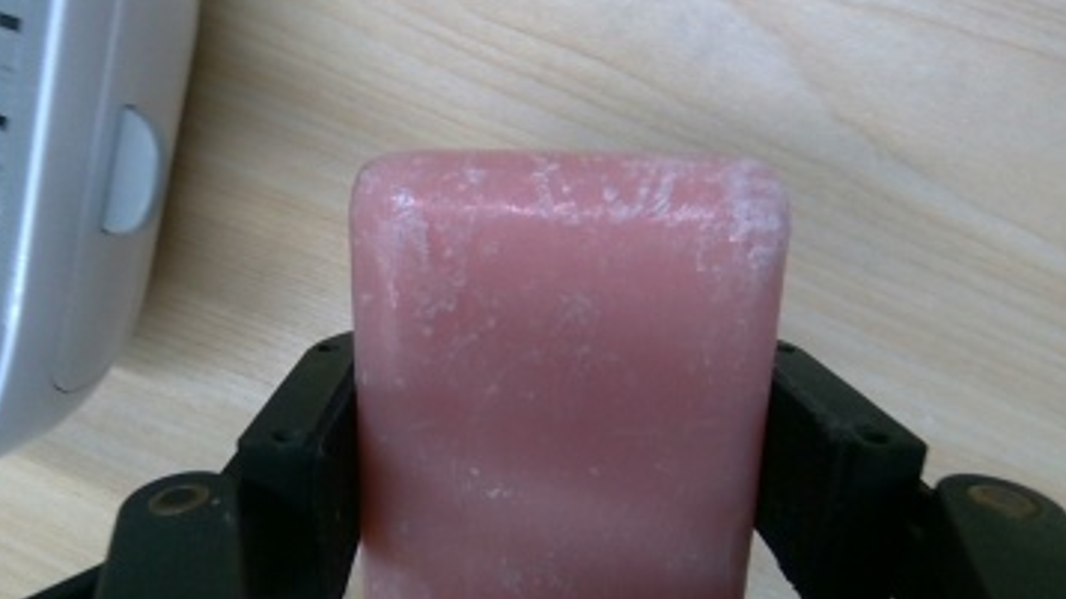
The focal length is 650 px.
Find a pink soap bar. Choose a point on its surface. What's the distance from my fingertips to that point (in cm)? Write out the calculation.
Where the fingertips would meet: at (544, 374), depth ≈ 11.2 cm
Pink soap bar: at (570, 275), depth ≈ 7.1 cm
Forward = object depth - fingertip depth = 7.1 - 11.2 = -4.1 cm
Right of the fingertips ≈ 0.0 cm
Down from the fingertips ≈ -1.3 cm
Distance = sqrt(forward^2 + right^2 + down^2) = sqrt((-4.1)^2 + 0.0^2 + (-1.3)^2) = 4.3 cm
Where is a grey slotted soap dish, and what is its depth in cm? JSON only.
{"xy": [28, 75], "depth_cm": 10.5}
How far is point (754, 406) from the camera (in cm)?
7.5
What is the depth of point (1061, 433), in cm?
13.4
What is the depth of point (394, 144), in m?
0.141
